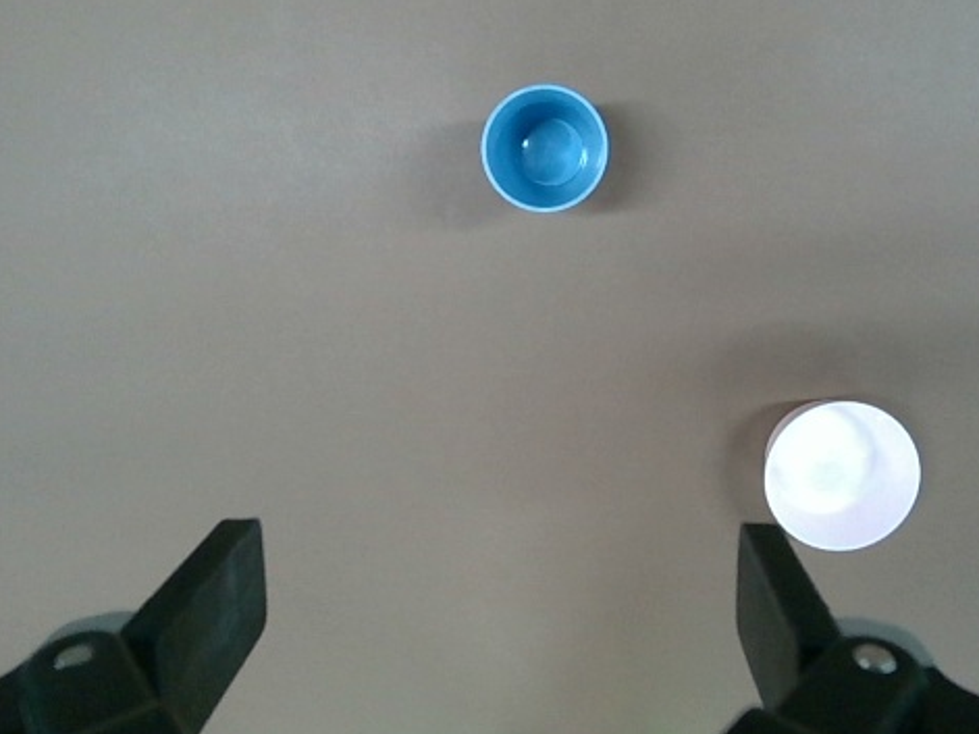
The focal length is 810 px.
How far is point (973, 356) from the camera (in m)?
0.643
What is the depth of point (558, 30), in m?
0.621
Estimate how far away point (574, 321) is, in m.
0.648
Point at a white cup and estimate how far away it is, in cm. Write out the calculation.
Pixel: (842, 477)
Opposite edges: (763, 477), (921, 477)
Size in pixels = 921 - 763 = 158 px
Real size ~ 12.2 cm
Depth = focal length * real size / size in pixels = 810 * 12.2 / 158 = 62.5 cm
